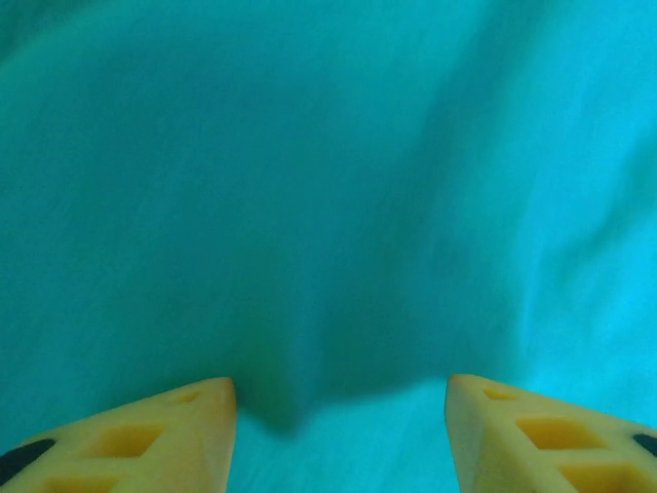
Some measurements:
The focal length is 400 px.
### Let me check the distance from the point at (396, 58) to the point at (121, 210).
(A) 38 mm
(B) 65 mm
(B)

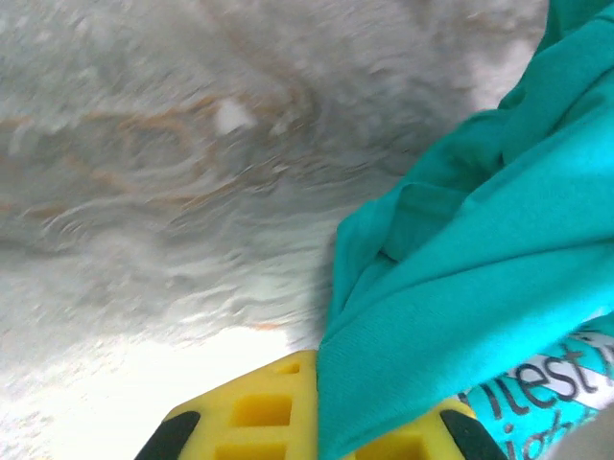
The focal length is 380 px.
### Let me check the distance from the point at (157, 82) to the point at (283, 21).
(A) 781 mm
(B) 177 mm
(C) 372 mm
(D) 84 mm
(D)

